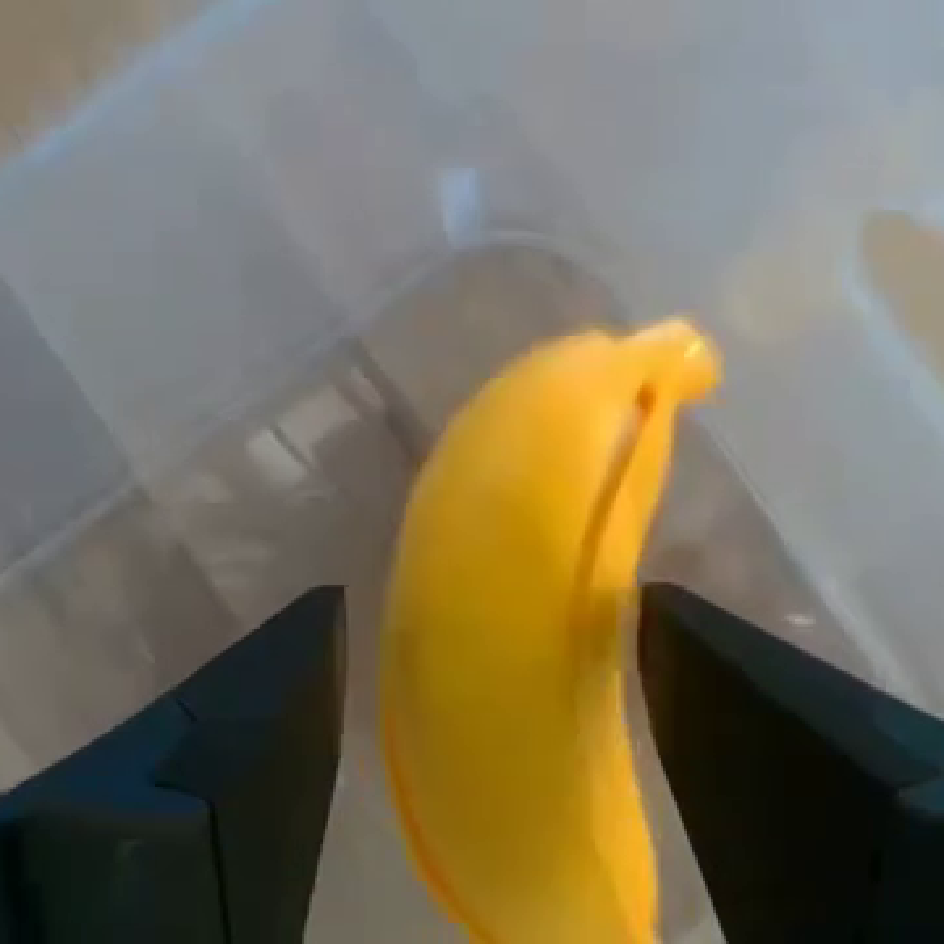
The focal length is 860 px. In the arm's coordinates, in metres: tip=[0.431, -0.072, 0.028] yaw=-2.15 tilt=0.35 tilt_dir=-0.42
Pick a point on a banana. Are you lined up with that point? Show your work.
Banana: at (525, 630)
Spot straight below the gripper: (498, 621)
Error right in the picture ≈ 0.004 m
Error up in the picture ≈ 0.000 m
Picture right, in the arm's axes = (cos(yaw), sin(yaw)) = (cos(-2.15), sin(-2.15)) = (-0.547, -0.837)
Picture up, in the arm's axes = (-sin(yaw), cos(yaw)) = (0.837, -0.547)
Move = error right × picture right + error up × picture up = 0.004 × (-0.547, -0.837) + 0.000 × (0.837, -0.547) = (-0.002, -0.003) m
Goal = tip + move = (0.431, -0.072) + (-0.002, -0.003) = (0.429, -0.075) m
Distance to move = √((-0.002)² + (-0.003)²) = 0.004 m
Lined up (within 0.02 m)? 0.004 < 0.02, so yes
